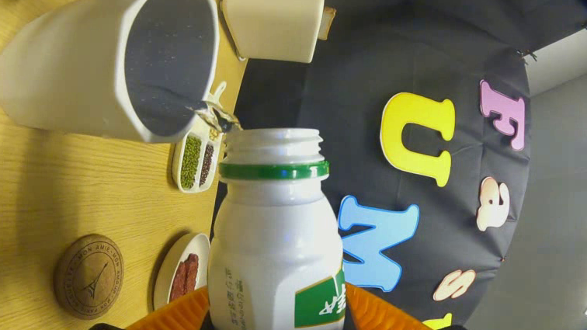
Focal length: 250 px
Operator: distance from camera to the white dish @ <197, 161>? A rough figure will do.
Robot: About 37 cm from the camera.
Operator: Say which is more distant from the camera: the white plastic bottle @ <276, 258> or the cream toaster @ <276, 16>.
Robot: the cream toaster
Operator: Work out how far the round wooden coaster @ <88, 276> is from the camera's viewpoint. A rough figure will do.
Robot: Close to 14 cm.
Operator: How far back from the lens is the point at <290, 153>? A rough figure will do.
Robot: 8 cm or so.
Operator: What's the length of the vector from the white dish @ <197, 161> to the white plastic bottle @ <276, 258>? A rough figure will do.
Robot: roughly 32 cm
